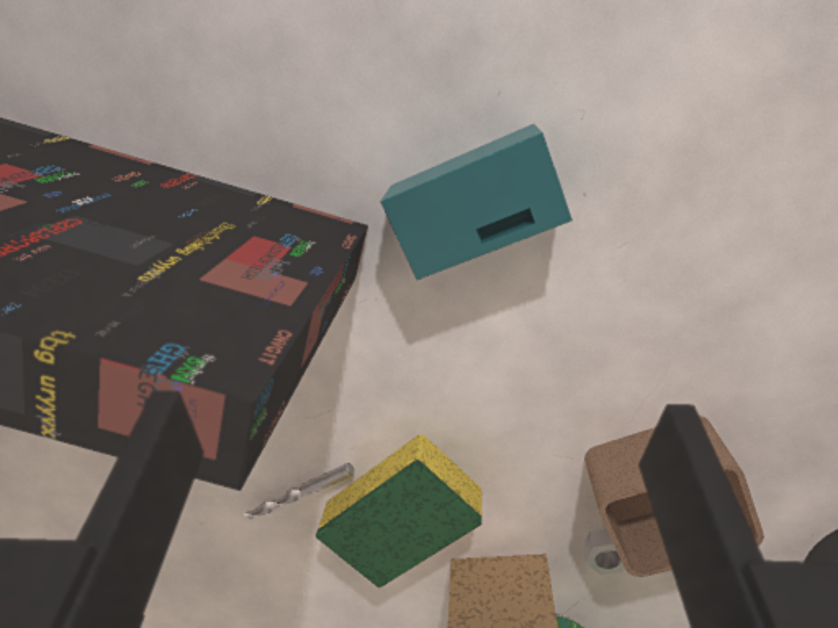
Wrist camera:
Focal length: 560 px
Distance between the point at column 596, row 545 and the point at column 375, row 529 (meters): 0.145
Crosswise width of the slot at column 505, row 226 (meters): 0.008
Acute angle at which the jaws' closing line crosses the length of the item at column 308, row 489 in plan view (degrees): 33
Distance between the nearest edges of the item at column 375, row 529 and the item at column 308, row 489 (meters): 0.006
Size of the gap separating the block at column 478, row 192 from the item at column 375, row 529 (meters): 0.118
